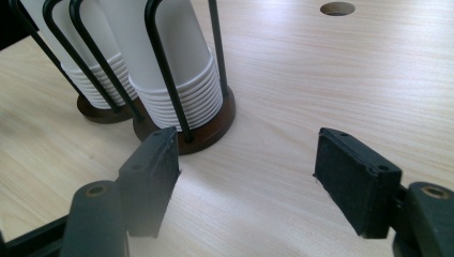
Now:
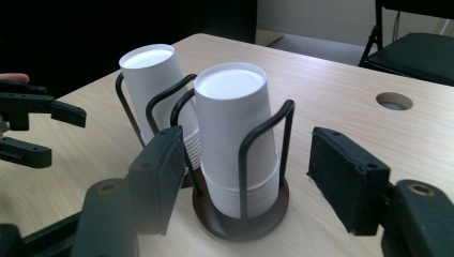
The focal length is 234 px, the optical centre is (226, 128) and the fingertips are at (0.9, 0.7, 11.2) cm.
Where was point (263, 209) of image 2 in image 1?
[206, 117]
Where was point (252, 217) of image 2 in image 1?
[194, 127]
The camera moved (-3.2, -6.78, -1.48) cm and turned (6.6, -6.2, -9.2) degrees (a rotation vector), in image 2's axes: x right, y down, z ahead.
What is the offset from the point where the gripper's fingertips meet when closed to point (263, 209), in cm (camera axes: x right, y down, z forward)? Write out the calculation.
In image 1: (206, 117)
Lens distortion: small
Without the rotation = (206, 117) rotated by (-6.6, 6.2, 9.2) degrees = (231, 143)
Shift in y = 143 - 209 = -66 px
Pixels from centre = 143 - 128 = 15 px
Depth = (focal length · move down - pixels from centre · move ahead) / shift = (234 · (-6.78) - 15 · (-1.48)) / (-66) = (-1586.52 - (-22.2)) / (-66) = -1564.32 / (-66) = 23.7 cm
Right of the camera = (x - centre x) · depth / focal length = (263 - 226) · 23.7 / 234 = 3.7 cm
Down from the camera = (y - centre y) · depth / focal length = (209 - 128) · 23.7 / 234 = 8.2 cm
Offset = (right, down, depth) - fingertips = (3.7, 8.2, 23.7) - (0.9, 0.7, 11.2) = (2.8, 7.5, 12.5) cm
Is that point where the fingertips would close? no
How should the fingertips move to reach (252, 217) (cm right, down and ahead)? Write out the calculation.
In image 1: (194, 127)
Lens distortion: small
Without the rotation = (194, 127) rotated by (-6.6, 6.2, 9.2) degrees = (218, 151)
Shift in y = 151 - 217 = -66 px
Pixels from centre = 151 - 128 = 23 px
Depth = (focal length · move down - pixels from centre · move ahead) / shift = (234 · (-6.78) - 23 · (-1.48)) / (-66) = (-1586.52 - (-34.04)) / (-66) = -1552.48 / (-66) = 23.5 cm
Right of the camera = (x - centre x) · depth / focal length = (252 - 226) · 23.5 / 234 = 2.6 cm
Down from the camera = (y - centre y) · depth / focal length = (217 - 128) · 23.5 / 234 = 8.9 cm
Offset = (right, down, depth) - fingertips = (2.6, 8.9, 23.5) - (0.9, 0.7, 11.2) = (1.7, 8.2, 12.3) cm
Is that point where the fingertips would close? no
